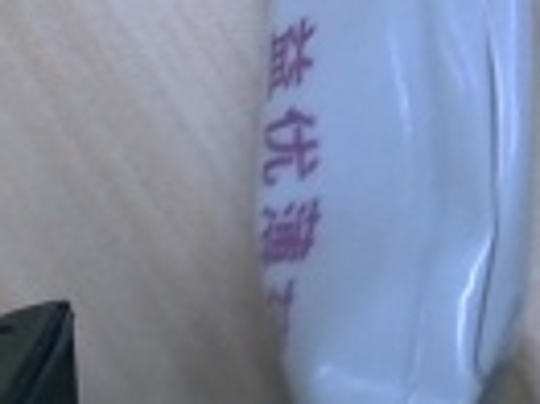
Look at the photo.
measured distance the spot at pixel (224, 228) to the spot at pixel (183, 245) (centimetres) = 0.6
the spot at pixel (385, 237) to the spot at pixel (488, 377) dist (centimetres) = 1.6
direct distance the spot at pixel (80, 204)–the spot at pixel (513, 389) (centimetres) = 6.3
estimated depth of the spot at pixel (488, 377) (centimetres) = 8.3
